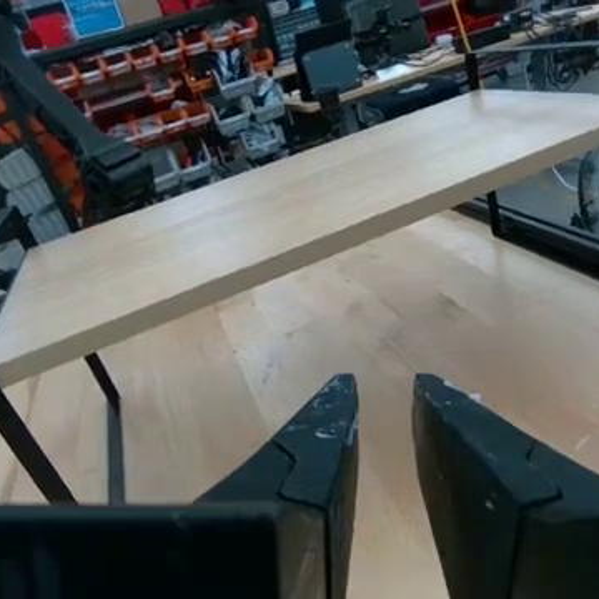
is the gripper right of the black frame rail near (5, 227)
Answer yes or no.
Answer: Yes
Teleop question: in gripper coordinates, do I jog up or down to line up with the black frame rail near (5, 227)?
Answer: Down.
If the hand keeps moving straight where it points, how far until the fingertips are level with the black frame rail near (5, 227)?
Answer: Roughly 0.267 meters.
